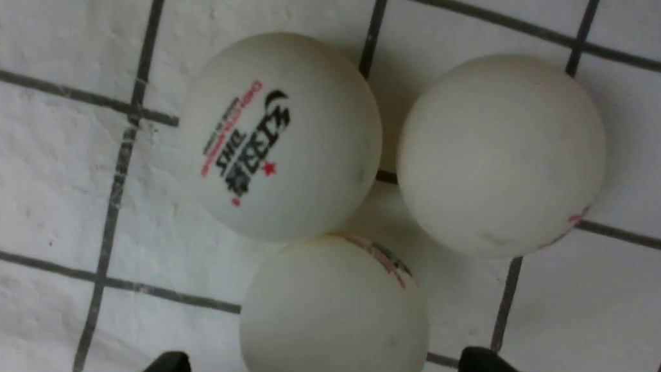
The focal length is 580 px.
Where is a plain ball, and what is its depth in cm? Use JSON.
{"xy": [502, 155], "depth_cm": 10.2}
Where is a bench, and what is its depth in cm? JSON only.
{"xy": [11, 193], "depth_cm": 13.3}
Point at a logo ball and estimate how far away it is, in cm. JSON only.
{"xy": [282, 135], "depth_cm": 9.6}
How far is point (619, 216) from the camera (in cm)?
14.2
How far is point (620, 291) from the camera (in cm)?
14.5
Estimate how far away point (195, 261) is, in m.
0.137
